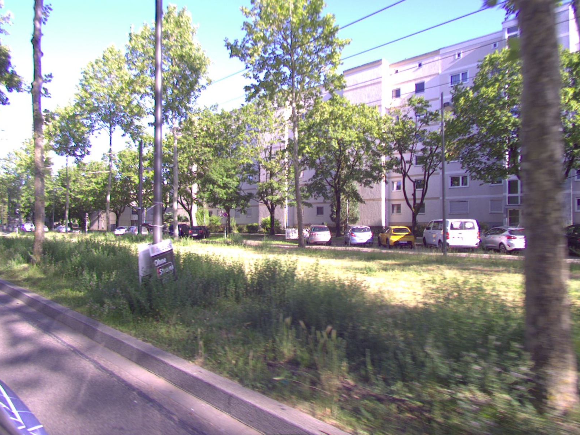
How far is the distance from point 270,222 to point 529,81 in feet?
155

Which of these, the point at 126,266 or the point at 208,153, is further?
the point at 208,153

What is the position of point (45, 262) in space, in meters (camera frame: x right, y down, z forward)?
(-6.60, 1.18, 9.82)

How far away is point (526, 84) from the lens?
8.19 feet

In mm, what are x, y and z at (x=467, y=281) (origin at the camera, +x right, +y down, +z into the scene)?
(3893, 1366, 7903)

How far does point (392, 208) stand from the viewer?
1736 inches

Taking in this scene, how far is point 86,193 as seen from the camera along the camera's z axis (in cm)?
6771

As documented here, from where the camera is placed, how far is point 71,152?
145ft

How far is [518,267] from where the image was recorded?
10011mm

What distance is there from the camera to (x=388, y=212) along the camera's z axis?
4397 centimetres

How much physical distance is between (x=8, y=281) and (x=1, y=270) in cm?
244

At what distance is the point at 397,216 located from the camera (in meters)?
43.4

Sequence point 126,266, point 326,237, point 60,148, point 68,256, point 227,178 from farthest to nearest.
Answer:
point 60,148 → point 227,178 → point 326,237 → point 68,256 → point 126,266

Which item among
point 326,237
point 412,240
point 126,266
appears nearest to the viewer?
point 126,266

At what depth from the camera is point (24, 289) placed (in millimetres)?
7570

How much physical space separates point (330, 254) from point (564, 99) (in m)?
12.5

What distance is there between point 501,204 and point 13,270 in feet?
129

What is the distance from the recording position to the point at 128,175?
53.8 m

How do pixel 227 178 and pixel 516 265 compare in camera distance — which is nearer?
pixel 516 265

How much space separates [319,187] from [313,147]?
3953 millimetres

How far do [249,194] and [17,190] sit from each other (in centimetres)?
4785

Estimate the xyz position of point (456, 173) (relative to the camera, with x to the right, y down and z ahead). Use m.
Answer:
(18.17, -4.70, 39.16)

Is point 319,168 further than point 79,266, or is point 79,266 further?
point 319,168
